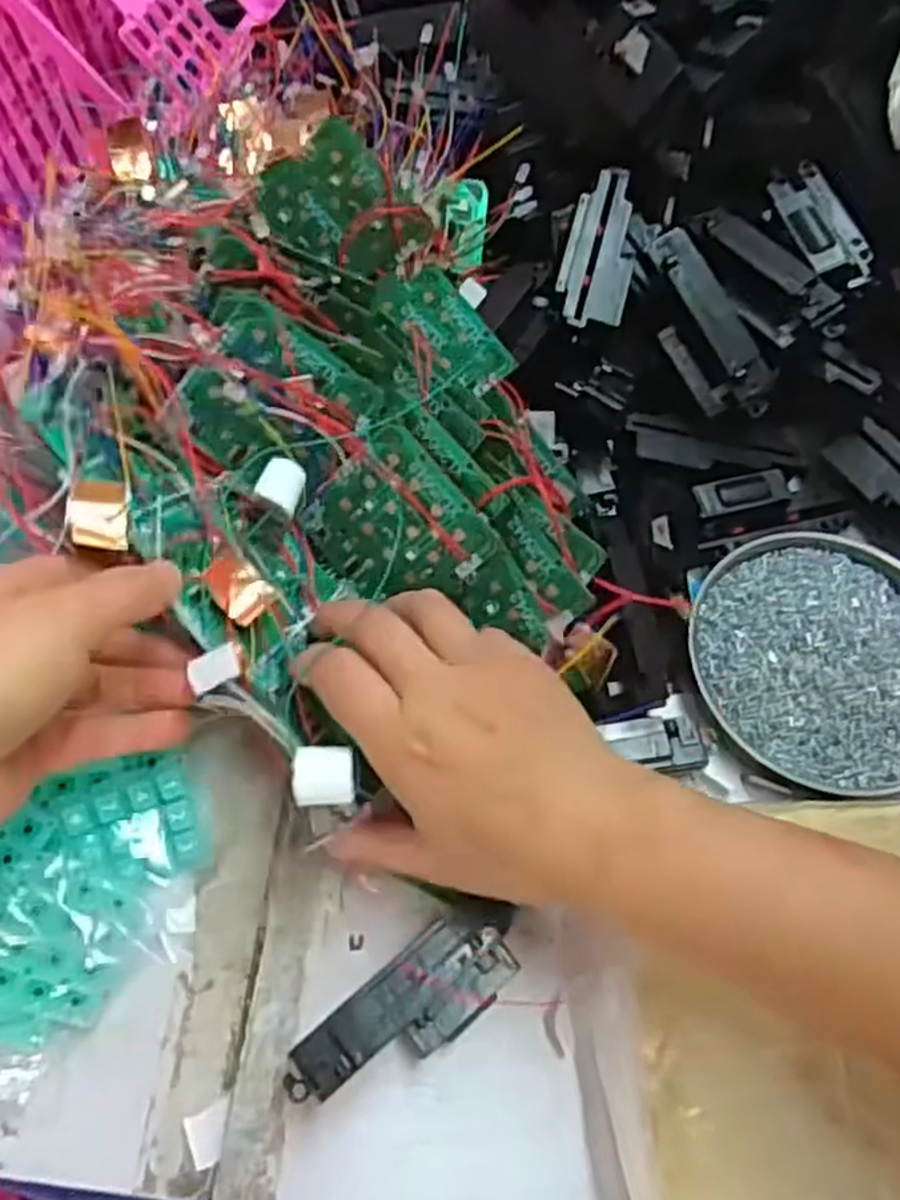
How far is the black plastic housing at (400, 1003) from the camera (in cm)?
36.5
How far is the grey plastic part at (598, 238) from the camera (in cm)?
47.6
